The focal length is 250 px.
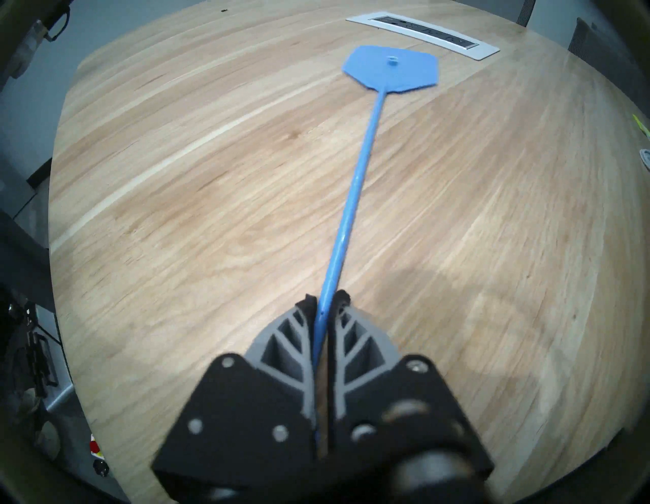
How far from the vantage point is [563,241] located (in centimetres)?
13.4

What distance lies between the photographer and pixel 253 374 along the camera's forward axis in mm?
69

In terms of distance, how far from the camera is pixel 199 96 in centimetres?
23.7

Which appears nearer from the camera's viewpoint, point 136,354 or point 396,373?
point 396,373

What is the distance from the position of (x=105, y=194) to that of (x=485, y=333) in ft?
0.874

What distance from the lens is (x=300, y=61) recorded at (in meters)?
0.272

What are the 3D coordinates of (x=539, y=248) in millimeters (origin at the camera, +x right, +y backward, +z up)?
(132, -132, -1)

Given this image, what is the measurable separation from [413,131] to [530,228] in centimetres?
11.2

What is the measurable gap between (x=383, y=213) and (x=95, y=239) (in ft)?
0.628

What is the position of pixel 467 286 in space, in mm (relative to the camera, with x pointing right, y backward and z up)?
(75, -122, -20)

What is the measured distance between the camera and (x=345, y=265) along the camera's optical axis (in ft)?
0.429

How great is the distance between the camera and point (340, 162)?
0.567 feet

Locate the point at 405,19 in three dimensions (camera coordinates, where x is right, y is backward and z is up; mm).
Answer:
(155, -387, 421)

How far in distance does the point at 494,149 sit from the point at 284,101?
0.612 ft

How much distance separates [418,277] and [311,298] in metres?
0.057

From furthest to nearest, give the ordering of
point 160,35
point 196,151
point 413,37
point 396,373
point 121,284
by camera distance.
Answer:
point 160,35 > point 413,37 > point 196,151 > point 121,284 > point 396,373

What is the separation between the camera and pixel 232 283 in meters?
0.127

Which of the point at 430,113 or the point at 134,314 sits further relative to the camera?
the point at 430,113

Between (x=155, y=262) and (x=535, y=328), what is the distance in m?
0.210

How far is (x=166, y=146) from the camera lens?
19.3cm

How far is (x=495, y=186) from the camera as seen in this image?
158 millimetres

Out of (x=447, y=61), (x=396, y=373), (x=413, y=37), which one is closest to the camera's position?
(x=396, y=373)

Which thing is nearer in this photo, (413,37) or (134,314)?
(134,314)
